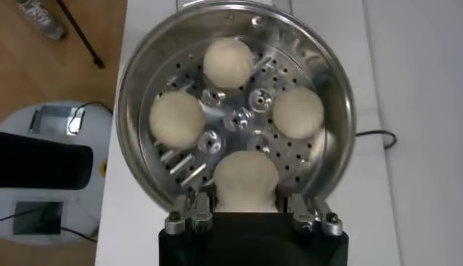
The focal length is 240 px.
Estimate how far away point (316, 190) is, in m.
0.300
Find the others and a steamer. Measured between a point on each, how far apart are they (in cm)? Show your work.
Others: at (177, 119), depth ≈ 30.6 cm
Steamer: at (134, 66), depth ≈ 29.4 cm
Offset across the image ≈ 8.2 cm
Depth offset = 30.6 − 29.4 = 1.2 cm
Distance = √(offset across the image² + depth offset²) = √(8.2² + 1.2²) = 8.3 cm
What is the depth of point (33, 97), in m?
1.246
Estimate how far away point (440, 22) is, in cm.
58.7
